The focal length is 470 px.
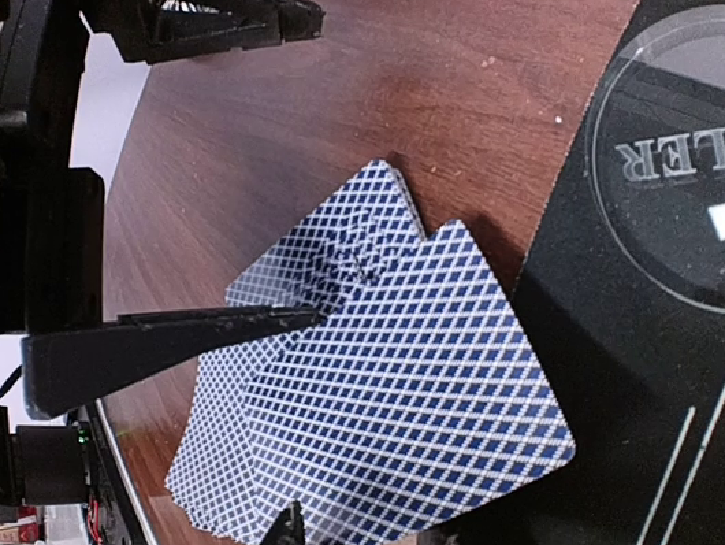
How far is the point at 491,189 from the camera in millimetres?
111

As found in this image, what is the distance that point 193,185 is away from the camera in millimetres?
230

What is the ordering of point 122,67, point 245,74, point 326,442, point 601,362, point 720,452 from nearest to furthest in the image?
point 720,452 < point 601,362 < point 326,442 < point 245,74 < point 122,67

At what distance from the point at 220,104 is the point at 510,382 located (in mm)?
203

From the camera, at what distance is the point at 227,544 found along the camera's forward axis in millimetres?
169

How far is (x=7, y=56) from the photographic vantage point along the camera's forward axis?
0.267 feet

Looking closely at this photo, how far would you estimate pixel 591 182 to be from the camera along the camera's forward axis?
0.09m

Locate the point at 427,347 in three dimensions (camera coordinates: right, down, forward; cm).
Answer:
(1.4, 1.6, 10.1)

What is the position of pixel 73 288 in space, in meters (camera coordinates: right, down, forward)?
(-0.090, 0.005, 0.125)

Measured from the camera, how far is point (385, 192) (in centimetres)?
12.6

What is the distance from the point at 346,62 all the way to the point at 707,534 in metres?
0.17

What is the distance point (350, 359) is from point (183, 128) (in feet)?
0.67

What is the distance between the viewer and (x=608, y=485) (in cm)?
7.8

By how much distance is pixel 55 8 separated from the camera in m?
0.09

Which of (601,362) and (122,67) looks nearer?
(601,362)

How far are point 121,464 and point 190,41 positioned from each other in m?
0.27

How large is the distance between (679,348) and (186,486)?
0.514 feet

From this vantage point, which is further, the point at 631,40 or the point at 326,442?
the point at 326,442

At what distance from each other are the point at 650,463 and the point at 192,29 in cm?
18.0

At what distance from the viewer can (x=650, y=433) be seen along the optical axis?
2.92 inches

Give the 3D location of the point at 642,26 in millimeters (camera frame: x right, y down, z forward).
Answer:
(64, -56, 82)

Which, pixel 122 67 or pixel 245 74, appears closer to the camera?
pixel 245 74

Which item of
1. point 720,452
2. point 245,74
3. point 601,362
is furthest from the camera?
point 245,74
